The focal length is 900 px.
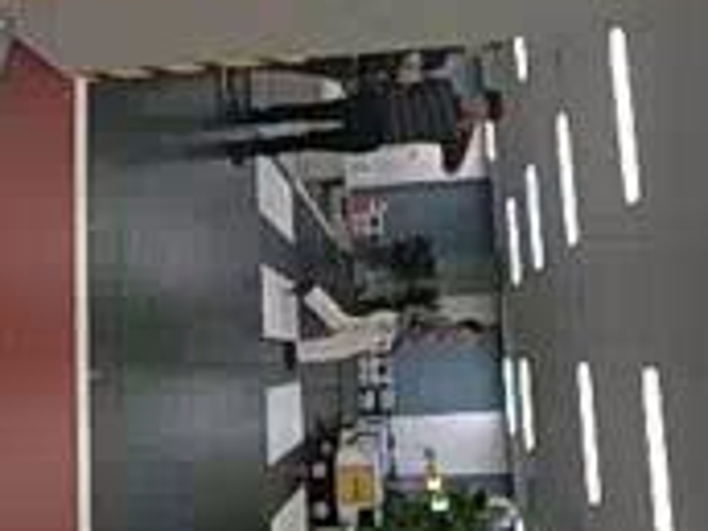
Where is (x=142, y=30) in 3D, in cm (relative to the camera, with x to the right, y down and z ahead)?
(-61.8, -68.1, 252.6)

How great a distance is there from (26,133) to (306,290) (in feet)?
22.319

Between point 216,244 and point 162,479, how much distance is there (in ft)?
5.660

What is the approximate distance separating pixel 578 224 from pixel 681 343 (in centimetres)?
288.3

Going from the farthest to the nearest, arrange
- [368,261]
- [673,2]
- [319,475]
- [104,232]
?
1. [368,261]
2. [319,475]
3. [104,232]
4. [673,2]

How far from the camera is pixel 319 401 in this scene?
9968 mm

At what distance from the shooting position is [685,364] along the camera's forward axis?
552.5cm

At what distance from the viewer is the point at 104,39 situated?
2.553 meters

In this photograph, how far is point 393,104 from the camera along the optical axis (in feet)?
18.509

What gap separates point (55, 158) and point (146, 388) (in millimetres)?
1222

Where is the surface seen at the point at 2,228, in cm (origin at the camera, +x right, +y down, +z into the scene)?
(-100.4, -10.6, 247.0)

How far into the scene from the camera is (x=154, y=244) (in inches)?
156.83

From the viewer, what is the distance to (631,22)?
274.4cm

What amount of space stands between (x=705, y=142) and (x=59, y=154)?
3.482 meters

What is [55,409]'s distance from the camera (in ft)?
9.169

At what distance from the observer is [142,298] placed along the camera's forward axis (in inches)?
147.98

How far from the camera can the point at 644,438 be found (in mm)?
6576

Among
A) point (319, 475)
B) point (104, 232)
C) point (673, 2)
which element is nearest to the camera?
point (673, 2)

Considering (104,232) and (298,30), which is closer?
(298,30)

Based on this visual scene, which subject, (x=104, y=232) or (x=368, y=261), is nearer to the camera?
(x=104, y=232)

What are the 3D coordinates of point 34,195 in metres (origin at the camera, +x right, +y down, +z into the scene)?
(-0.993, -0.217, 2.700)

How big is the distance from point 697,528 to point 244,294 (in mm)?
3154
